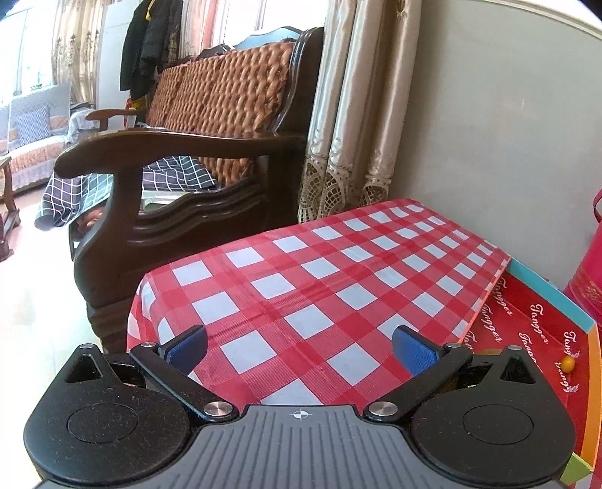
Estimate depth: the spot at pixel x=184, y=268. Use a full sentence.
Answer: From the viewpoint of this photo, the spot at pixel x=184, y=268 is 10.7in away.
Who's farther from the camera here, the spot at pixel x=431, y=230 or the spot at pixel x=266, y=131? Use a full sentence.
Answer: Looking at the spot at pixel x=431, y=230 and the spot at pixel x=266, y=131, the one further back is the spot at pixel x=266, y=131.
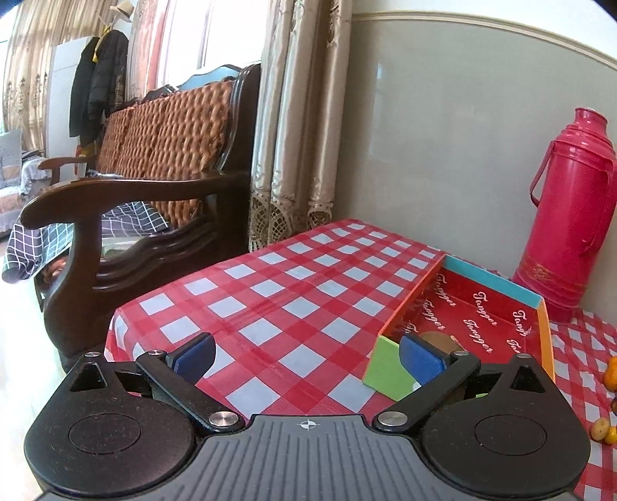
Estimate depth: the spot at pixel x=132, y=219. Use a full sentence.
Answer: From the viewpoint of this photo, the spot at pixel x=132, y=219 is 30.8in away.
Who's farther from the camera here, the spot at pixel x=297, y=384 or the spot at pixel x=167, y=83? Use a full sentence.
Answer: Looking at the spot at pixel x=297, y=384 and the spot at pixel x=167, y=83, the one further back is the spot at pixel x=167, y=83.
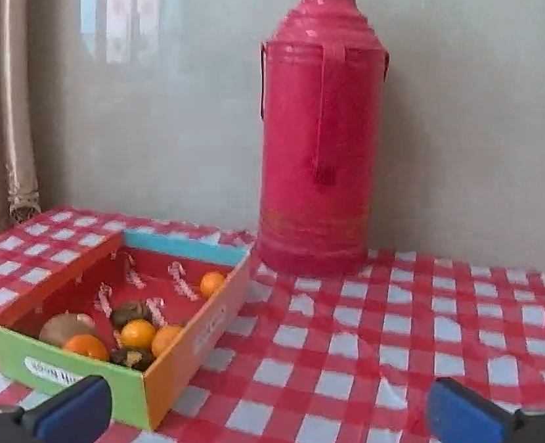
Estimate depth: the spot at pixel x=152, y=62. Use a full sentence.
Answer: From the viewpoint of this photo, the spot at pixel x=152, y=62 is 28.8in away.
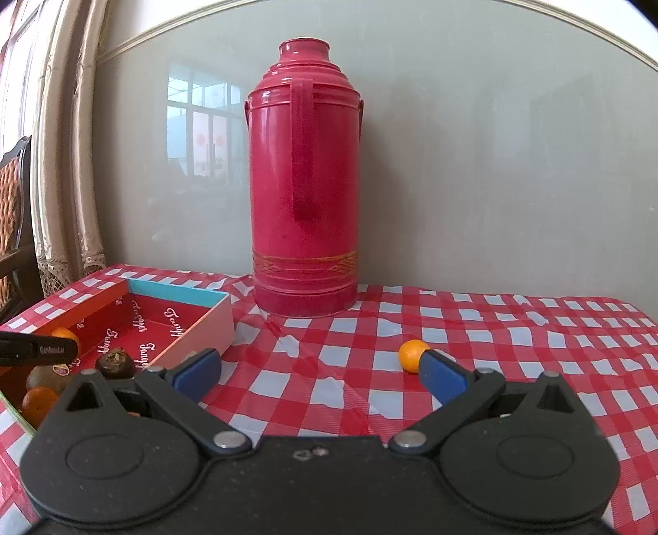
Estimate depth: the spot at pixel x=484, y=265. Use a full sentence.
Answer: From the viewpoint of this photo, the spot at pixel x=484, y=265 is 17.6in away.
